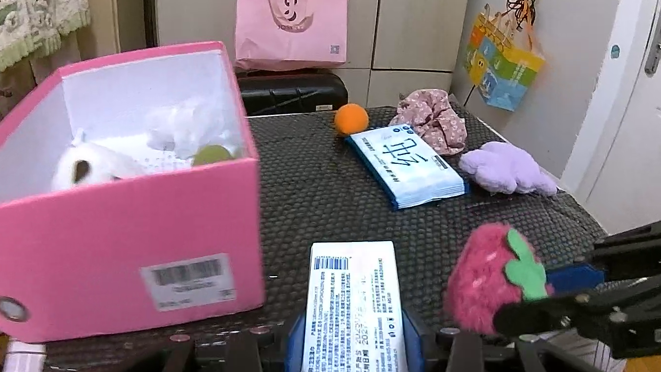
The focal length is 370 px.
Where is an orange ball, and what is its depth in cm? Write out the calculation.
Location: (351, 119)
Opposite edges: (333, 124), (367, 113)
Span in the image = √((367 − 333)² + (124 − 113)²) = 36 px
Actual span ≈ 4.2 cm
Distance from the camera = focal length × actual span ÷ span in the image = 370 × 4.2 ÷ 36 = 43.2 cm
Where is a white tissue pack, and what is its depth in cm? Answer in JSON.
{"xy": [352, 314], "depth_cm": 14.7}
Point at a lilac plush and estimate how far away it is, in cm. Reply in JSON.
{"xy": [508, 167], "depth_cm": 35.7}
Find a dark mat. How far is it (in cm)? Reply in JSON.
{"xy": [308, 202], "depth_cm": 32.7}
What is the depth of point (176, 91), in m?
0.369
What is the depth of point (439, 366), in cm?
10.1
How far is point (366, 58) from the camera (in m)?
1.165
